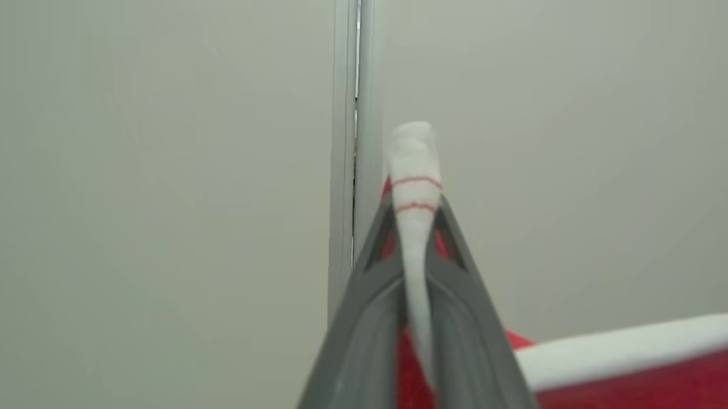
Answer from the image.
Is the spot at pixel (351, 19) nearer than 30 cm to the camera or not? no
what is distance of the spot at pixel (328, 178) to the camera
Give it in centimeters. Maybe 61.0 cm.
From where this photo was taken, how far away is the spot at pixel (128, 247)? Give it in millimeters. Depth: 569 mm.
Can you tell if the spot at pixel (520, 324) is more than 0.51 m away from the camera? yes
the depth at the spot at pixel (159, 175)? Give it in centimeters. The camera is 57.1 cm from the spot at pixel (159, 175).
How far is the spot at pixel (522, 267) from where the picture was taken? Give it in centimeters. I'd say 66.8 cm.
